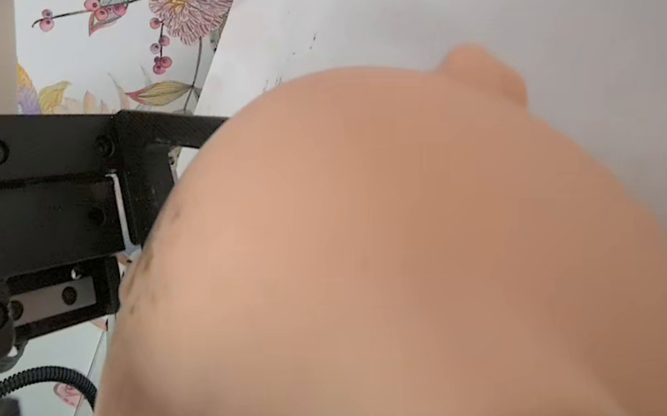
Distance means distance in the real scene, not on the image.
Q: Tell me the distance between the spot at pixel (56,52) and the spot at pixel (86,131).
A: Taking depth into account, the spot at pixel (56,52) and the spot at pixel (86,131) are 390 mm apart.
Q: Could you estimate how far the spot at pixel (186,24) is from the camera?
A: The camera sees the spot at pixel (186,24) at a depth of 532 mm.
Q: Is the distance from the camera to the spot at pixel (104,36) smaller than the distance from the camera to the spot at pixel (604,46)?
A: No.
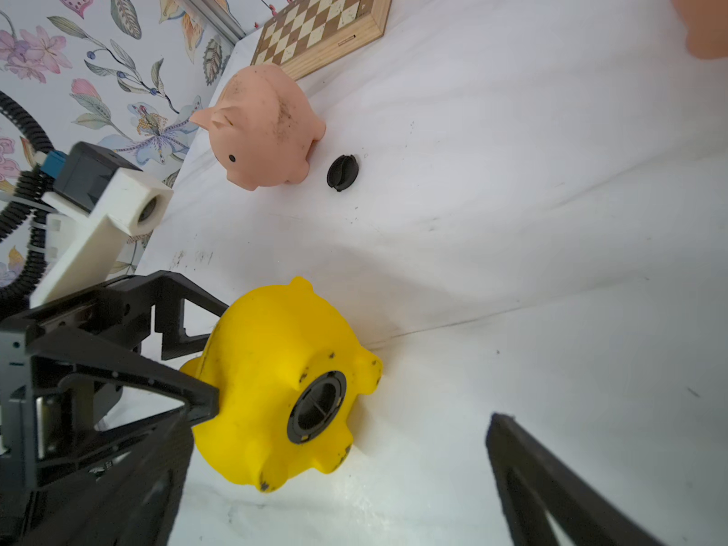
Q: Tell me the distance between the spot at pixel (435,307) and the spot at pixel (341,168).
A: Taking depth into account, the spot at pixel (435,307) and the spot at pixel (341,168) are 161 mm apart.
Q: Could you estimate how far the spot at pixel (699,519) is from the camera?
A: The camera sees the spot at pixel (699,519) at a depth of 134 mm.
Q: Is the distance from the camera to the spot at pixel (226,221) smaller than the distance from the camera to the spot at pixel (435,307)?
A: No.
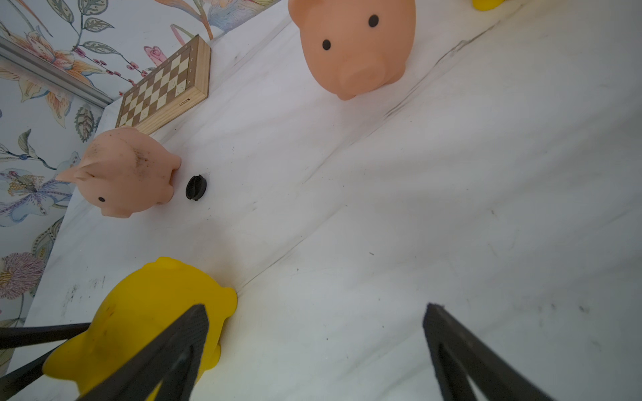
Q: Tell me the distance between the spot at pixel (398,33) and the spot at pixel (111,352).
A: Taking depth into account, the spot at pixel (398,33) and the spot at pixel (111,352) are 300 mm apart.
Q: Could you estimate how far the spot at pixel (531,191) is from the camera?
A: The camera sees the spot at pixel (531,191) at a depth of 159 mm.
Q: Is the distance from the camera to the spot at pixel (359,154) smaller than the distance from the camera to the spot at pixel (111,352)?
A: No.
